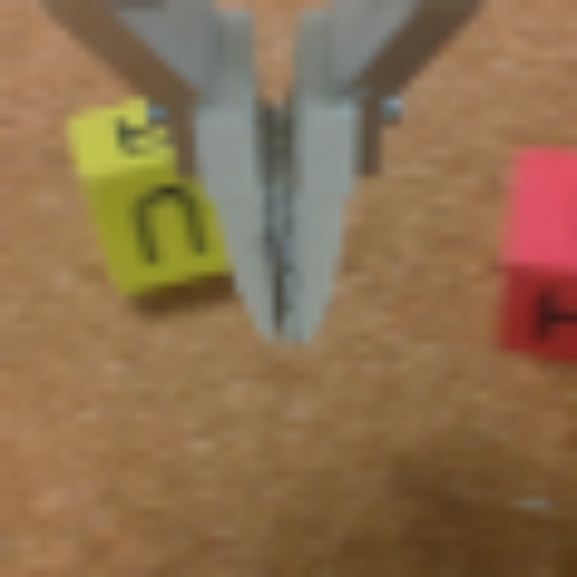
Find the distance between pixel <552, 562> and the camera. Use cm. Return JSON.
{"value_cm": 21.1}

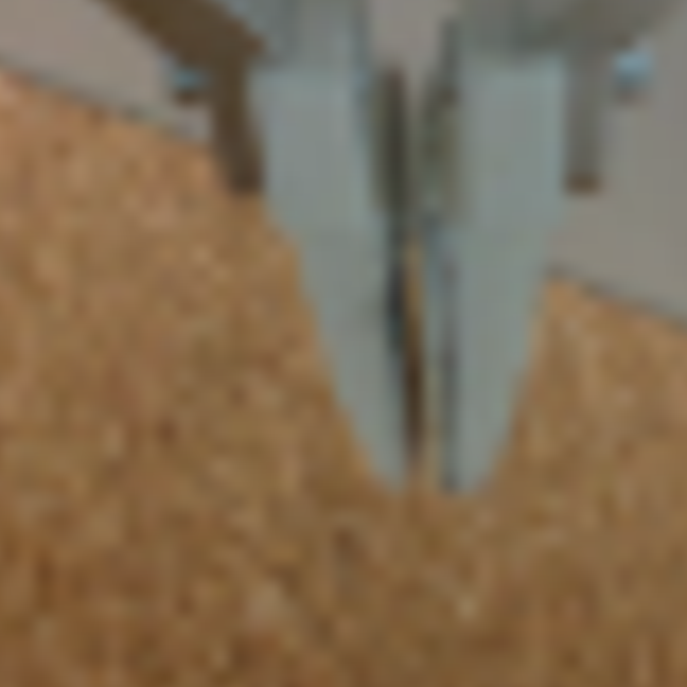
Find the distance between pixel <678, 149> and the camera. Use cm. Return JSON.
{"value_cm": 29.3}

